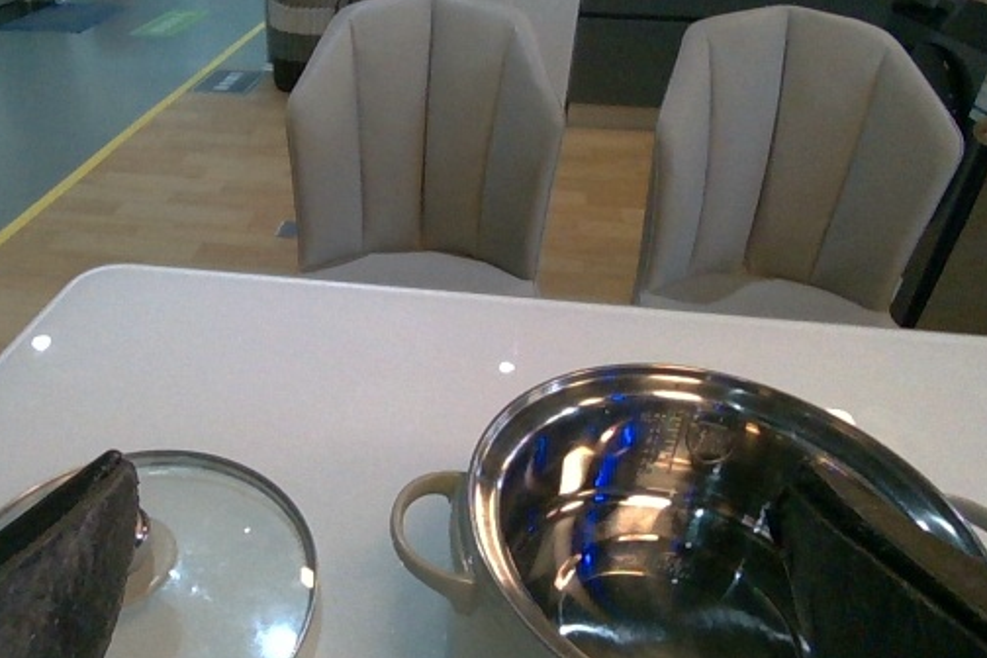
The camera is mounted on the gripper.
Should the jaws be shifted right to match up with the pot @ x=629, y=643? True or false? true
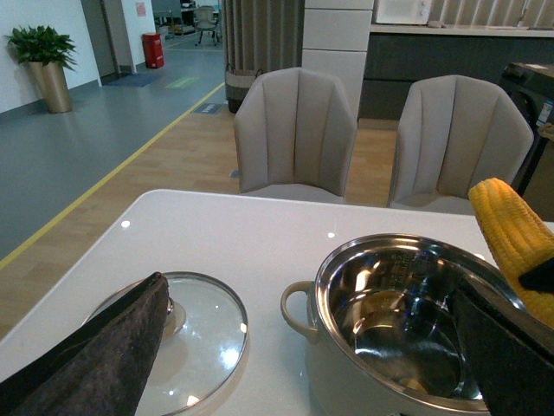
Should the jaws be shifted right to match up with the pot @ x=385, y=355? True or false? true
